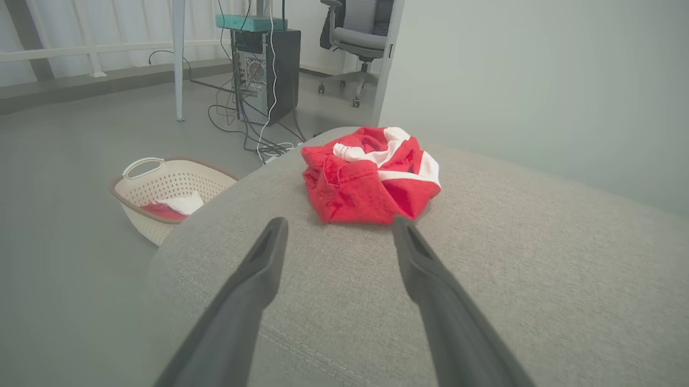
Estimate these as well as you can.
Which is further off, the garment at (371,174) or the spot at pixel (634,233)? the spot at pixel (634,233)
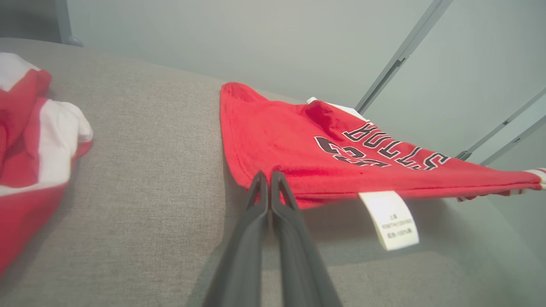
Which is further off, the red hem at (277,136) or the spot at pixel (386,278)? the red hem at (277,136)
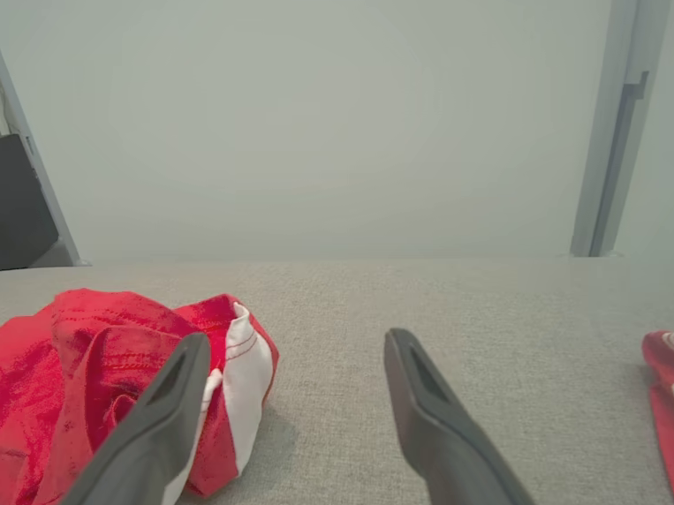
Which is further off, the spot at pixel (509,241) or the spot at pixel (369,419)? the spot at pixel (509,241)
